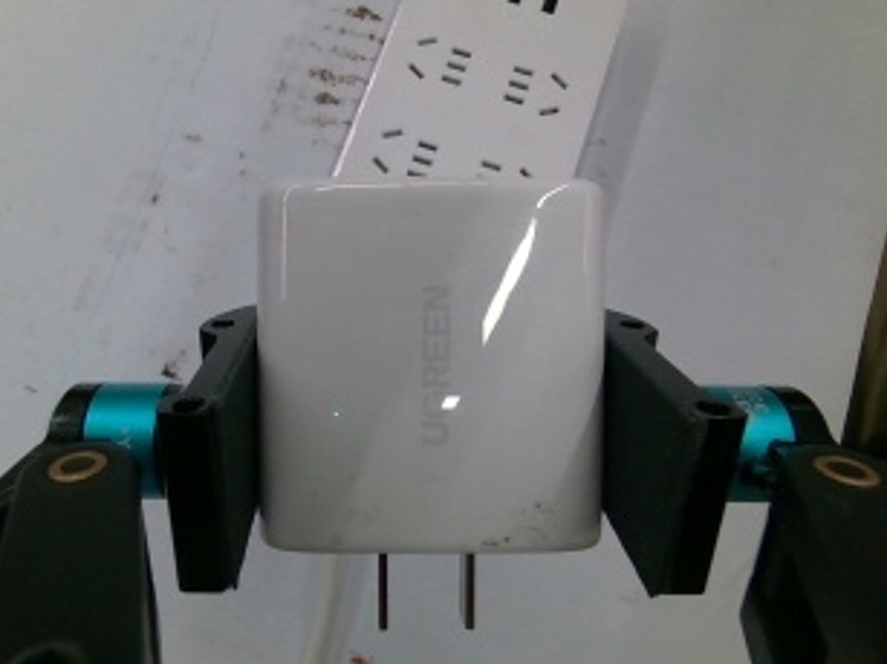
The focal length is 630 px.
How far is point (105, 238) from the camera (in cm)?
26.8
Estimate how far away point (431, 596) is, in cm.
23.6
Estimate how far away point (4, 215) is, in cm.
27.2
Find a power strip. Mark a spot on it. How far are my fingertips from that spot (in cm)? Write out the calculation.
Where the fingertips would meet: at (417, 388), depth ≈ 11.4 cm
Power strip: at (481, 99), depth ≈ 24.2 cm
Forward = object depth − fingertip depth = 24.2 − 11.4 = 12.8 cm
Right of the fingertips ≈ 3.5 cm
Down from the fingertips ≈ -10.3 cm
Total distance = √(forward² + right² + down²) = √(12.8² + 3.5² + (-10.3)²) = 16.8 cm
